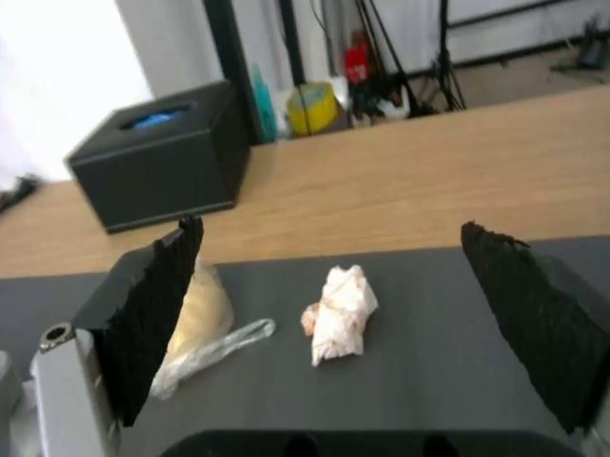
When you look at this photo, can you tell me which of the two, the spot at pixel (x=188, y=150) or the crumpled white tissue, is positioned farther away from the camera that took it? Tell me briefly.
It's the spot at pixel (x=188, y=150).

